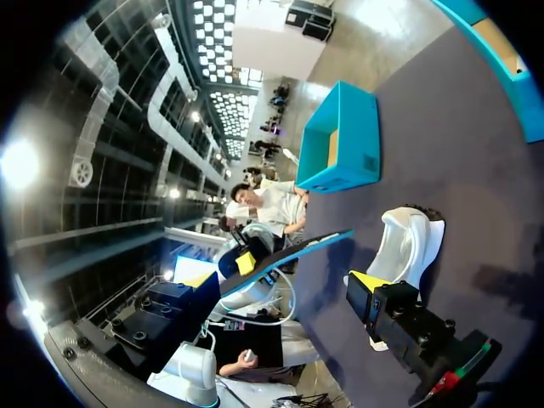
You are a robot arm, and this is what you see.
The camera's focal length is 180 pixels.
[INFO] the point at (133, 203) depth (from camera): 169.7in
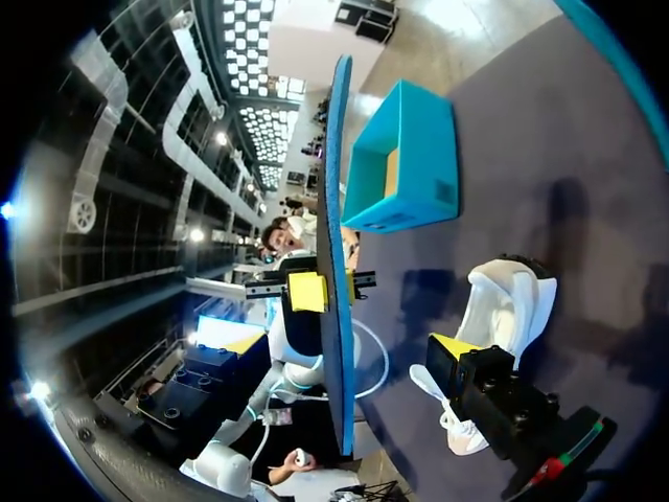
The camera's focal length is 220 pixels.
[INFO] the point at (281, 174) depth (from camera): 289.7in
